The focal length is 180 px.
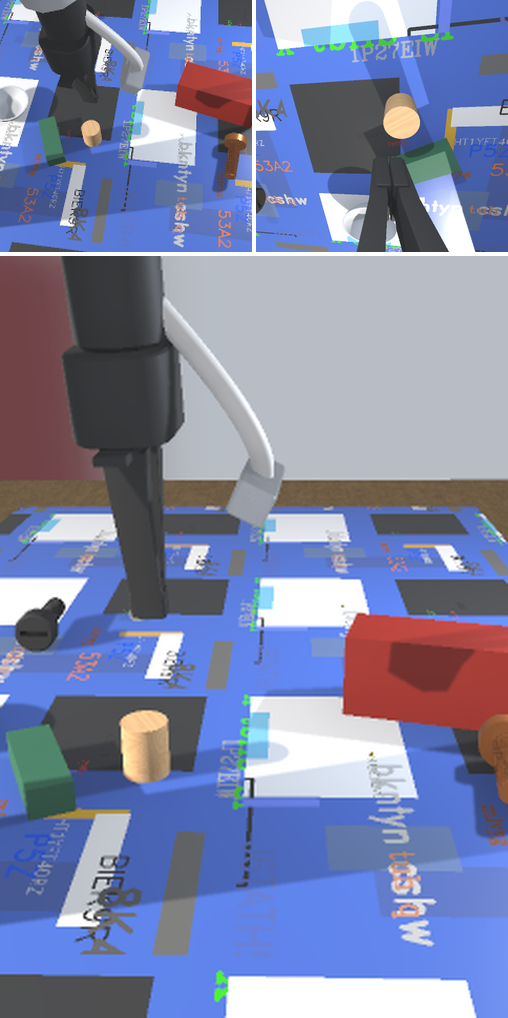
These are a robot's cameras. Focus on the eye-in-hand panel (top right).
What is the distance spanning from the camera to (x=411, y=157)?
214mm

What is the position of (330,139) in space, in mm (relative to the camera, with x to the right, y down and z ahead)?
(-66, 17, 225)

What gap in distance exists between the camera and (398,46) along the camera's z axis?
0.173m

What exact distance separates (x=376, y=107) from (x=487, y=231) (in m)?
0.249

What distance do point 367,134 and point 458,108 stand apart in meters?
0.104

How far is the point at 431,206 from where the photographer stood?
0.265 m

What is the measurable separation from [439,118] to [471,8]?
0.334ft

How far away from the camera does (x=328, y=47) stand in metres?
0.176

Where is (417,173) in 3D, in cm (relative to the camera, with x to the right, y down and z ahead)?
(4.0, 5.5, 21.2)

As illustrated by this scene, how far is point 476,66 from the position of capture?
0.178 metres

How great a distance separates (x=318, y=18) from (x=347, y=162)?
169mm

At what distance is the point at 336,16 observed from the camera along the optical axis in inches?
6.43

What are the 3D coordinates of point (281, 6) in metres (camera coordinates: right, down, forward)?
(-0.095, -0.112, 0.161)

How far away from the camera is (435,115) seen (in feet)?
0.665

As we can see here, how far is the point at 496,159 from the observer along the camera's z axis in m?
0.223

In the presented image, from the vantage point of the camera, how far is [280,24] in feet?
0.552
